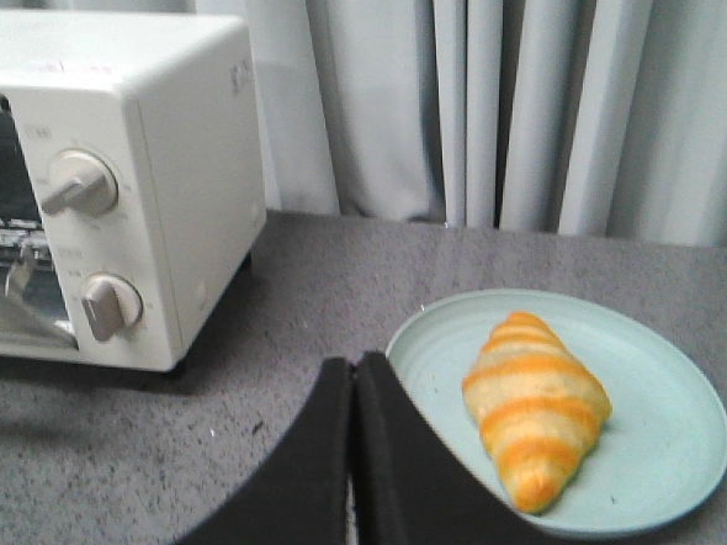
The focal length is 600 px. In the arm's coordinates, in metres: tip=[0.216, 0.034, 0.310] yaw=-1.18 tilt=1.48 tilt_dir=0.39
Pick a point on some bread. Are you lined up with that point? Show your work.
Bread: at (541, 409)
Spot straight below the gripper: below the image
Offset right in the image ~ 0.092 m
Offset up in the image ~ 0.163 m
Image right, in the arm's axes = (cos(yaw), sin(yaw)) = (cos(-1.18), sin(-1.18)) = (0.381, -0.925)
Image up, in the arm's axes = (-sin(yaw), cos(yaw)) = (0.925, 0.381)
Move = offset right * image right + offset up * image up = 0.092 * (0.381, -0.925) + 0.163 * (0.925, 0.381) = (0.186, -0.023) m
New position = tip + move = (0.216, 0.034) + (0.186, -0.023) = (0.402, 0.011) m
Length of the move = sqrt(0.186**2 + (-0.023)**2) = 0.187 m
Lined up (within 0.02 m)? 0.187 >= 0.02, so no
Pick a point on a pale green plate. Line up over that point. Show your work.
Pale green plate: at (658, 459)
Spot straight below the gripper: below the image
Offset right in the image ~ 0.161 m
Offset up in the image ~ 0.163 m
Image right, in the arm's axes = (cos(yaw), sin(yaw)) = (cos(-1.18), sin(-1.18)) = (0.381, -0.925)
Image up, in the arm's axes = (-sin(yaw), cos(yaw)) = (0.925, 0.381)
Move = offset right * image right + offset up * image up = 0.161 * (0.381, -0.925) + 0.163 * (0.925, 0.381) = (0.212, -0.087) m
New position = tip + move = (0.216, 0.034) + (0.212, -0.087) = (0.428, -0.053) m
Length of the move = sqrt(0.212**2 + (-0.087)**2) = 0.229 m
Lined up already (within 0.02 m)? 0.229 >= 0.02, so no
